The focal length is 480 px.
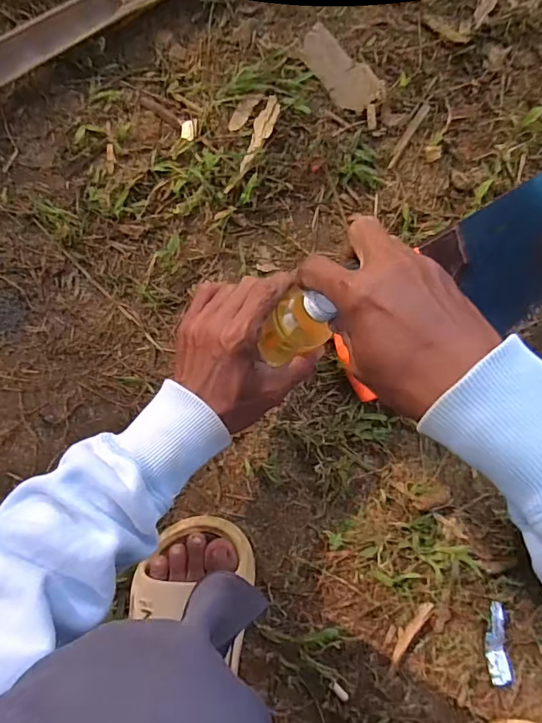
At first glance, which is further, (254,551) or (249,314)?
(254,551)

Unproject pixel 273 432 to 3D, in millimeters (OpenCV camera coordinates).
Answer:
(2, 73, 498)

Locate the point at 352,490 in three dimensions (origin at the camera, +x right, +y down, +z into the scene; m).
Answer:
(0.085, 0.133, 0.501)

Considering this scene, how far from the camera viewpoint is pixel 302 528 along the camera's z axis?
49.9cm

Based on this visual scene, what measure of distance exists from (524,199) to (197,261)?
0.310 meters

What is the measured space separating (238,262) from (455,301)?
0.938 feet

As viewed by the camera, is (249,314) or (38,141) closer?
(249,314)

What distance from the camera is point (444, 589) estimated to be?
0.495m

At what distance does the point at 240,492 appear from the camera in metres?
0.499

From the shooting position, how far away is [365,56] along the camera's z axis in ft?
1.643

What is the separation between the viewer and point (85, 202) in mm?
485

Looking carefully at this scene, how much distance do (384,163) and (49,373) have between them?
15.79 inches

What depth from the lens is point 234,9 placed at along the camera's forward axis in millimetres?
485

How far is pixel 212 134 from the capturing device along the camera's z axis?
1.613 feet

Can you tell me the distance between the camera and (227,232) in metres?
0.501

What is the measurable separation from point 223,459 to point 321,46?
0.433 metres

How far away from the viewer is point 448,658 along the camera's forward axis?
1.627 feet

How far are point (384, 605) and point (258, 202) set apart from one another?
0.433 m

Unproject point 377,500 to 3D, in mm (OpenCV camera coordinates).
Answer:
(110, 144, 500)

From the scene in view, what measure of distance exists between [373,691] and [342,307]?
0.433 m
